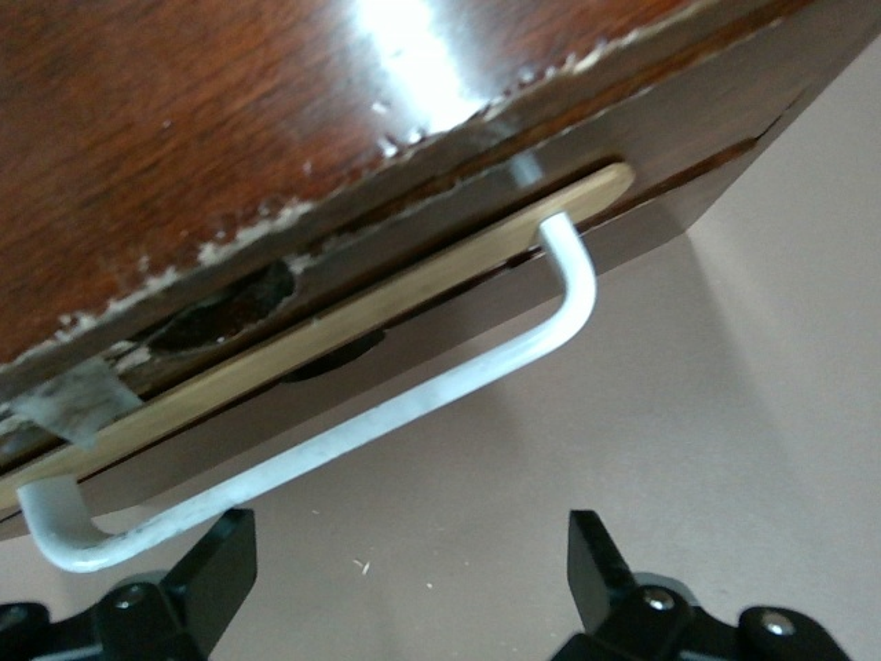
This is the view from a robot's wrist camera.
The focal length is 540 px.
Input: The handle relative to the end effector axis, up/down, as seen from the wrist camera (millimeters)?
Output: up: 12
Input: Check whether the handle lies right of the TCP.
Output: No.
